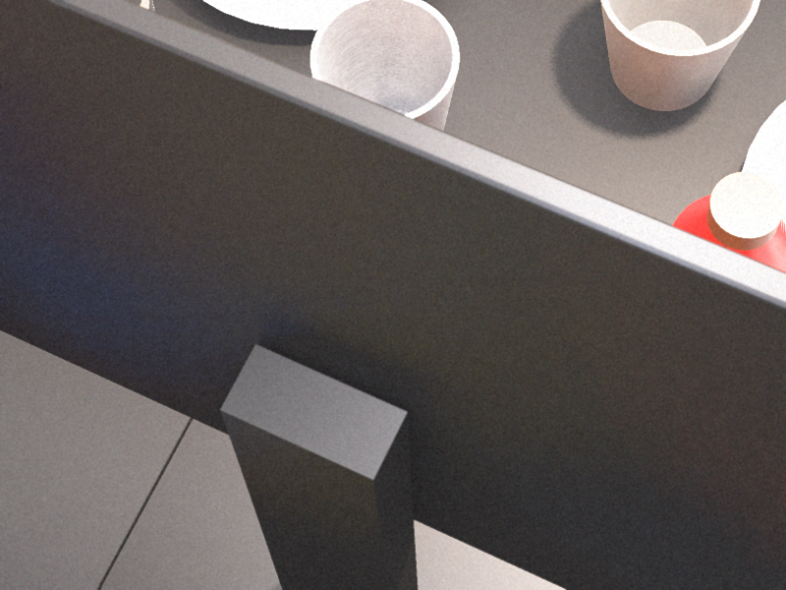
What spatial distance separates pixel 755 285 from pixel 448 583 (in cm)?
46.3

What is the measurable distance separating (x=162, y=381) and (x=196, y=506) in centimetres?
17.1

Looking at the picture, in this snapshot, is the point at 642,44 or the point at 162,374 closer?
the point at 162,374

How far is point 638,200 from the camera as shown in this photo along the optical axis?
93.3 cm

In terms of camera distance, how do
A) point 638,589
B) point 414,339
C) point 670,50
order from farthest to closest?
point 670,50, point 638,589, point 414,339

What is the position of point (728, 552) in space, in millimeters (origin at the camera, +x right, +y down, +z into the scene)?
(105, 80, 579)

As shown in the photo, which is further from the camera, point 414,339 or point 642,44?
point 642,44

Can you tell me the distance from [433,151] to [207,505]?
0.471 metres

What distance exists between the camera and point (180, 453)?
0.877m

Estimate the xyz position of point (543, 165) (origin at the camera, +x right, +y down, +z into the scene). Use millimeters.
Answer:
(76, -65, 941)

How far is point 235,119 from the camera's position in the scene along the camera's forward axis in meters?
0.456

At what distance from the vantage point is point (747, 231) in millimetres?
761

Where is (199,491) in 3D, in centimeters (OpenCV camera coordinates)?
(-9.0, 9.2, 87.0)

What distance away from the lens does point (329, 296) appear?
0.539m

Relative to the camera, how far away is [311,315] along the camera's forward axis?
56.1cm

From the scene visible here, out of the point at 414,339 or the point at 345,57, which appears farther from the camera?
the point at 345,57

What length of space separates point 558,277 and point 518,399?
98mm

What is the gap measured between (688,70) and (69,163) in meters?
0.432

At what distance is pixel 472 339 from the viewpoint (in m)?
0.516

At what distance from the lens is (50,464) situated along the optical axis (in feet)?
2.912

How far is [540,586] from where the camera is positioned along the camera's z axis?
848 mm

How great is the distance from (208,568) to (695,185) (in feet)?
1.013

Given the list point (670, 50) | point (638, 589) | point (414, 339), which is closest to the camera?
point (414, 339)
